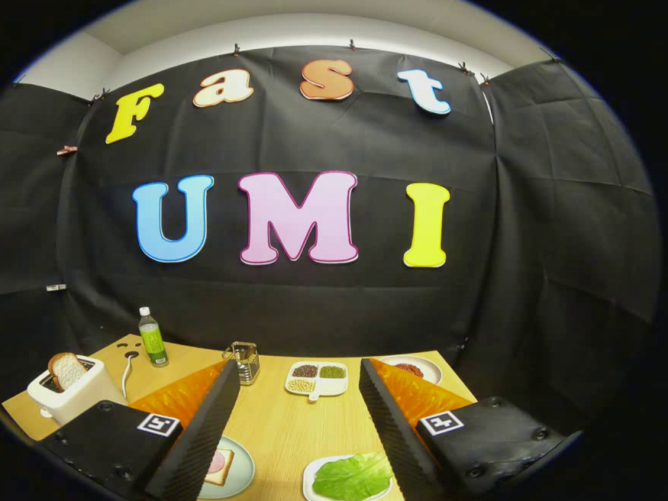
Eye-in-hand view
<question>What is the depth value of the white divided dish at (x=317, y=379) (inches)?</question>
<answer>22.5</answer>
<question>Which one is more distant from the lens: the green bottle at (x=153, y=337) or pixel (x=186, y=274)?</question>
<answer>pixel (x=186, y=274)</answer>
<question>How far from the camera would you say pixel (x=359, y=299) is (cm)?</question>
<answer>80.7</answer>
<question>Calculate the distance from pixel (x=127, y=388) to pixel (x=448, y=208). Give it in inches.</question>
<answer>47.4</answer>
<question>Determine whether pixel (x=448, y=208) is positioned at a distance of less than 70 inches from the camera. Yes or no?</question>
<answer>yes</answer>
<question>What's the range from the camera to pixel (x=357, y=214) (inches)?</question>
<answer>30.9</answer>
